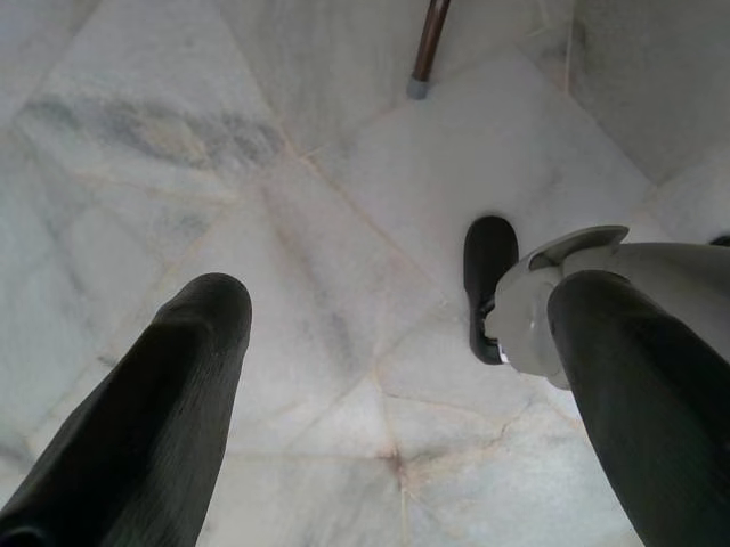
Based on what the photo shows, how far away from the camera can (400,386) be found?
61.9cm

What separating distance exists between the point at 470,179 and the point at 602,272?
50.0cm

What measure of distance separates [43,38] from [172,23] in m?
0.183

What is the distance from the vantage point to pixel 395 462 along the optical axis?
63.1 cm

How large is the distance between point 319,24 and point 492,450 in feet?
1.939

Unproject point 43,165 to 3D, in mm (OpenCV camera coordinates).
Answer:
(-452, -148, 638)

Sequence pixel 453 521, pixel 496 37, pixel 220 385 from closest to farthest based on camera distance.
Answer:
pixel 220 385
pixel 496 37
pixel 453 521

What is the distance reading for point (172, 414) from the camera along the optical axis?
62 millimetres

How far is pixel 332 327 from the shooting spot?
2.031 ft

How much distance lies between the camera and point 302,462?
0.645 metres

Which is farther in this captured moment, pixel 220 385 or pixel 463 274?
pixel 463 274

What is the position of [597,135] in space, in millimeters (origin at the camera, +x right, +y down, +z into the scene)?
(275, -167, 562)

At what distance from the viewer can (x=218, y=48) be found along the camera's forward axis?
59.1 centimetres

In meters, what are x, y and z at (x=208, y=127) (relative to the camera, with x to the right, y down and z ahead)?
(-0.212, -0.190, 0.604)

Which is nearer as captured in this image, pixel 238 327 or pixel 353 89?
pixel 238 327

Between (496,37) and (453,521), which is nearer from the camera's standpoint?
(496,37)

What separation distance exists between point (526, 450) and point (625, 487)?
59.5 cm

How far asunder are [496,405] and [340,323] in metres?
0.231

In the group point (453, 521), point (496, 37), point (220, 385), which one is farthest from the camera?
point (453, 521)

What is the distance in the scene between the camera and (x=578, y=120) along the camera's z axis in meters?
0.562

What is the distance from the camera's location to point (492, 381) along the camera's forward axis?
0.605m

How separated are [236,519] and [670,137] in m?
0.765

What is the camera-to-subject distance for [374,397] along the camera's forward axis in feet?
2.047
